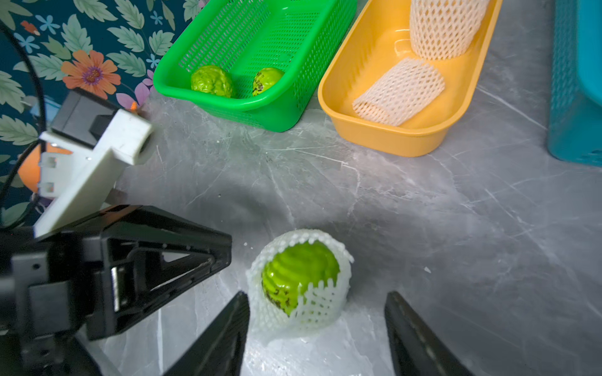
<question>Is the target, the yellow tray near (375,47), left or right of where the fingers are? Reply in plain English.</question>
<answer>In the photo, the yellow tray is found to the right of the gripper.</answer>
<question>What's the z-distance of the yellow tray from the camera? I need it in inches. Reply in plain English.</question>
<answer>Looking through the camera, the yellow tray is about 13.5 in away.</answer>
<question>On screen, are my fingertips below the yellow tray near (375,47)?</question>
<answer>Yes.</answer>
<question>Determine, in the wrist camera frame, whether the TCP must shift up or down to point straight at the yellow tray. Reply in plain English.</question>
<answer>For the fingers to point right at the yellow tray, the wrist-cam view says move up.</answer>
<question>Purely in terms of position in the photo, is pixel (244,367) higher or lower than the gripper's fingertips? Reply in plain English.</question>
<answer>Pixel (244,367) is lower in the photo.</answer>
